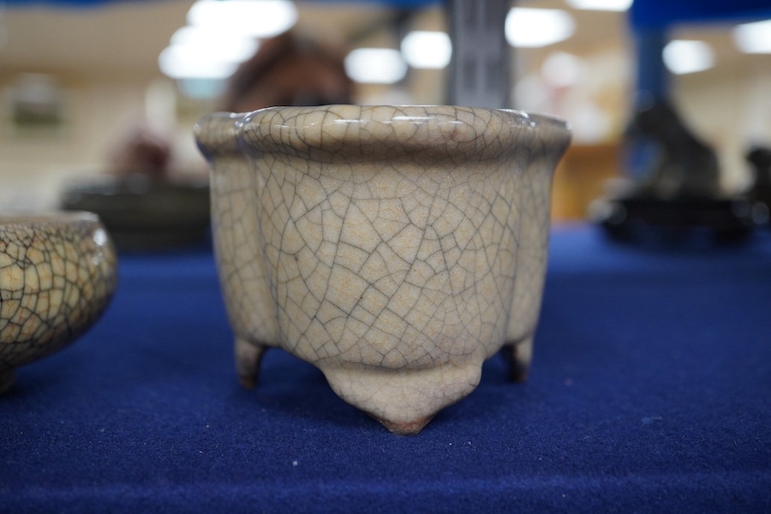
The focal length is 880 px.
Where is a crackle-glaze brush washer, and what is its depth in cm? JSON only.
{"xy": [383, 244], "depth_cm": 28.3}
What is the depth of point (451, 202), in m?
0.284
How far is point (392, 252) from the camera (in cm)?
28.3
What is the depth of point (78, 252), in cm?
31.7
